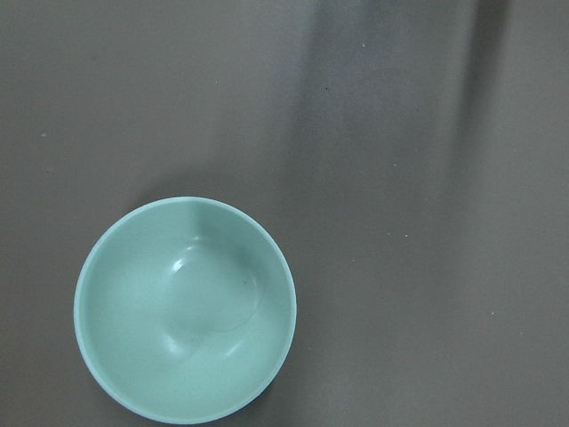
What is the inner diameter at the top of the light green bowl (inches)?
~5.0 in
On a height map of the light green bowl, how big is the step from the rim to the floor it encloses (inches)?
~1.9 in
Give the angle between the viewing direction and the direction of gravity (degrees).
~5°
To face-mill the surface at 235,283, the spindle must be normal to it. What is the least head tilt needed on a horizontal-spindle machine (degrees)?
~87°
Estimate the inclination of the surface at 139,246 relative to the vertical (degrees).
~30°
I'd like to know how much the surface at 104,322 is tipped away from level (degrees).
~64°
